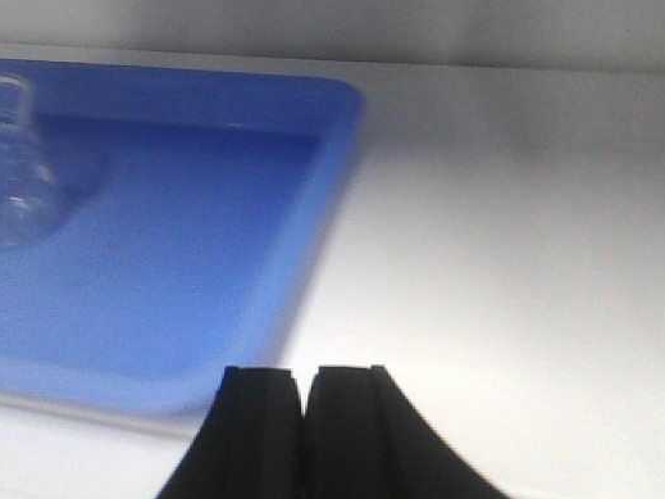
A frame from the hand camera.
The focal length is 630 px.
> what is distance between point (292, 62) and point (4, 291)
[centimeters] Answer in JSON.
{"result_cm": 29.5}
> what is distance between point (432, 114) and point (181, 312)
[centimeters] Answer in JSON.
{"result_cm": 23.5}
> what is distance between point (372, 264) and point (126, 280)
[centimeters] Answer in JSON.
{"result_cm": 12.1}
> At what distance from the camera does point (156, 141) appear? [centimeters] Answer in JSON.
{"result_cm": 40.3}
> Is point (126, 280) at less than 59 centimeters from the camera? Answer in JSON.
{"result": true}
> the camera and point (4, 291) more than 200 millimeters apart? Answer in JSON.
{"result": true}
